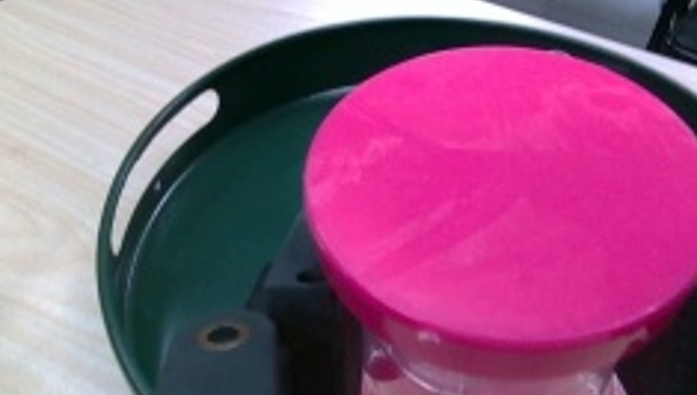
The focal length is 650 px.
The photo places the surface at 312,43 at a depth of 37 cm.
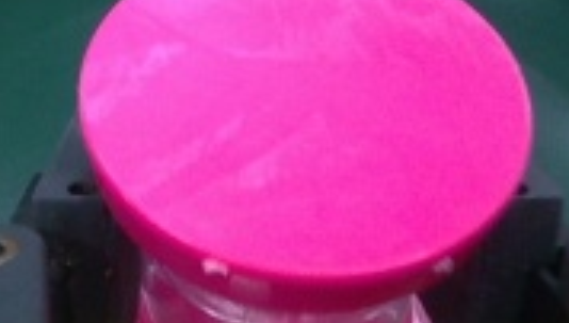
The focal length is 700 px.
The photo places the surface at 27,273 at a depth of 7 cm.
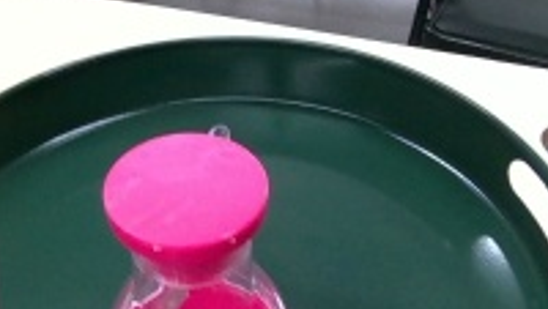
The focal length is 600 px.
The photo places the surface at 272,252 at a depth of 29 cm.
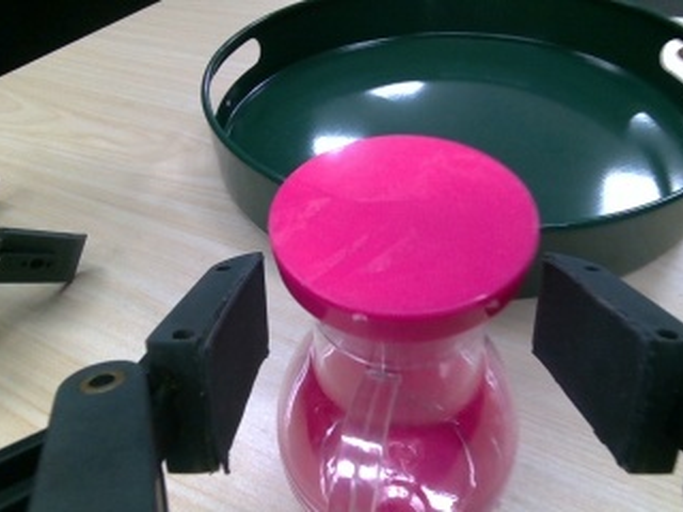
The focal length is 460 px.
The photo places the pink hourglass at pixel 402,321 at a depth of 5 cm.
